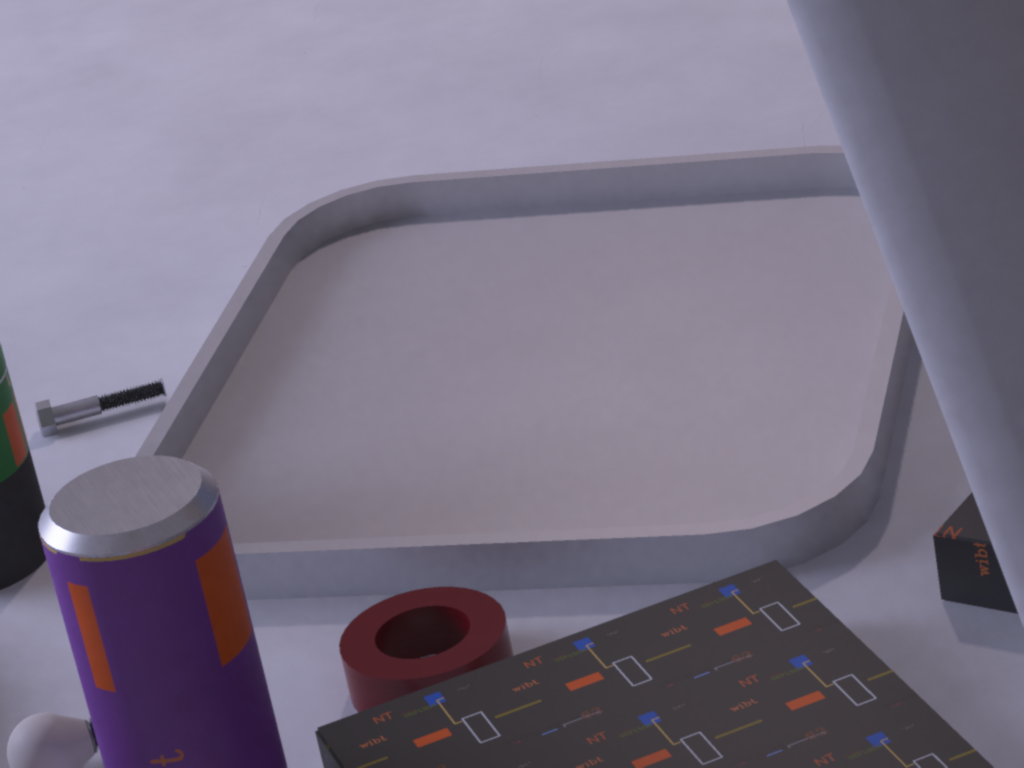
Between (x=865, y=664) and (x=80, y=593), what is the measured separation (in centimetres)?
24.2

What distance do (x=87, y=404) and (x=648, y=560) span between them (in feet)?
0.936

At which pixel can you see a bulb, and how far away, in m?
[51,742], 1.037 m

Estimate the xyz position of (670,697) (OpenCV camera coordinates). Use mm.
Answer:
(49, 96, 990)

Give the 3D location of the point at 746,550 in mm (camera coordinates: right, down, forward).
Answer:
(79, 56, 1086)

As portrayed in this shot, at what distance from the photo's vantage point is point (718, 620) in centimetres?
102.4

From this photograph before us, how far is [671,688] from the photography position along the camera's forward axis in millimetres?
995

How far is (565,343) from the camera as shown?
1264mm

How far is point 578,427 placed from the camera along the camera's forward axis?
1201 millimetres

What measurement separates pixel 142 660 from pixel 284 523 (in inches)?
9.82

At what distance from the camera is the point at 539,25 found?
1.581 metres

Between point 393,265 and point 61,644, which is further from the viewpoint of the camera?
point 393,265

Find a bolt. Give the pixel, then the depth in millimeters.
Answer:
[91,406], 1276 millimeters

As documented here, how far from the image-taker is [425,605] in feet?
3.526

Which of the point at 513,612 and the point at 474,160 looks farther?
the point at 474,160

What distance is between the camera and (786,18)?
1533 mm

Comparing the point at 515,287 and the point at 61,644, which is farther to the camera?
the point at 515,287

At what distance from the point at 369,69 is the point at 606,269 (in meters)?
0.293

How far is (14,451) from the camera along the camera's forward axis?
45.88 inches
